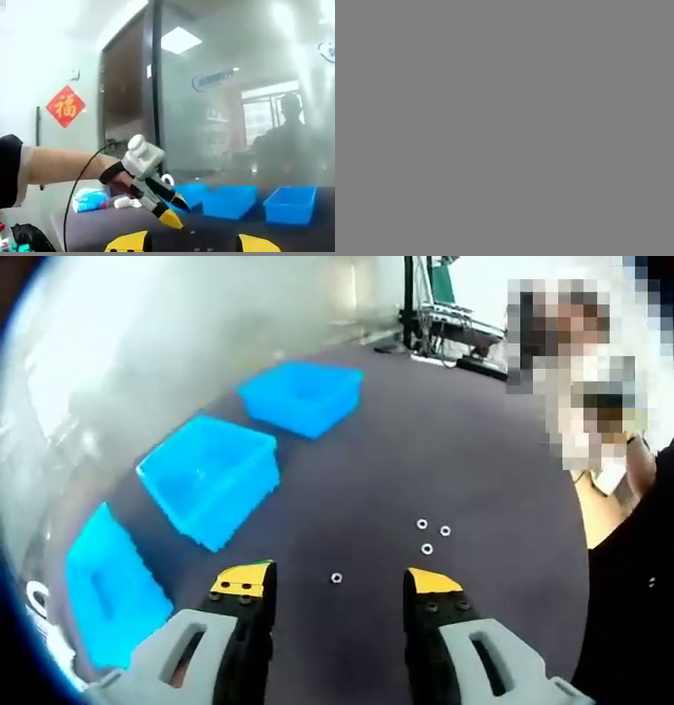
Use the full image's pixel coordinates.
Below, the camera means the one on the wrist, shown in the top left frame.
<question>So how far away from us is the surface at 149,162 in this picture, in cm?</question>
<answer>34.0 centimetres.</answer>
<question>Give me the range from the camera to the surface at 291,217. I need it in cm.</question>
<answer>About 27.5 centimetres.</answer>
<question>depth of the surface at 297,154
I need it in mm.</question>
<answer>Somewhere near 531 millimetres.</answer>
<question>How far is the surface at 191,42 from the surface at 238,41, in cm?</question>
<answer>~30.6 centimetres</answer>
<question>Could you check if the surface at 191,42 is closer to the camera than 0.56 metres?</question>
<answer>No.</answer>
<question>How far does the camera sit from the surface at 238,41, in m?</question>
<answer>About 0.721 metres.</answer>
